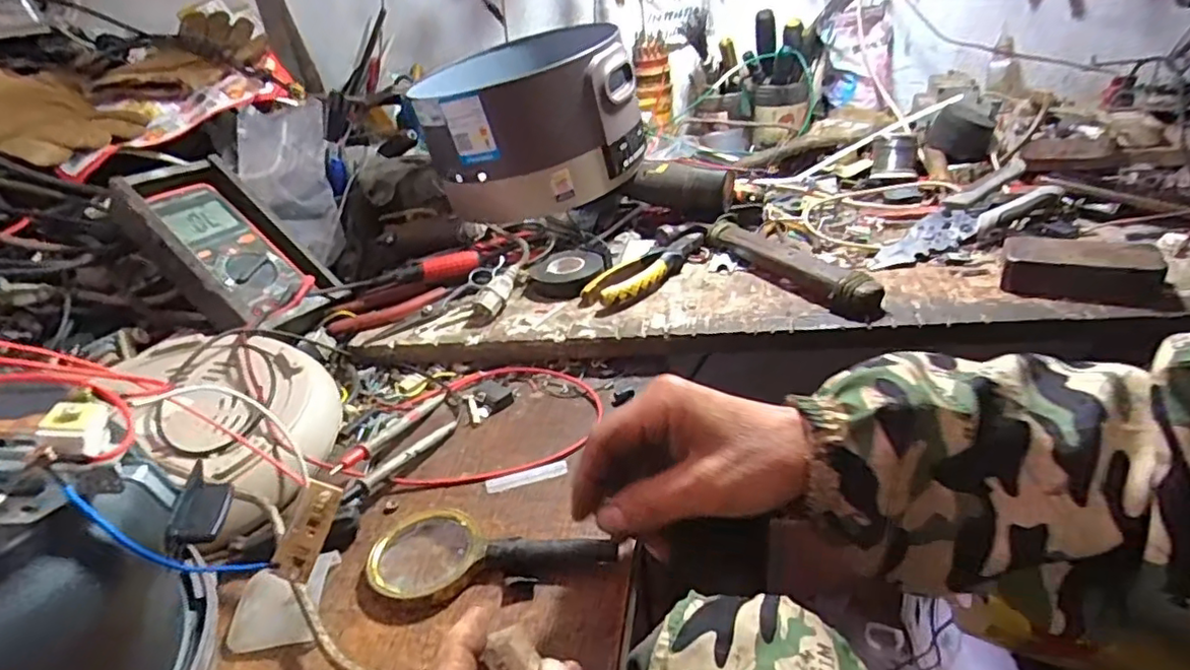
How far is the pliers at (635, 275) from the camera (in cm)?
64.3
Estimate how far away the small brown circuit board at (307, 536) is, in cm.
30.3
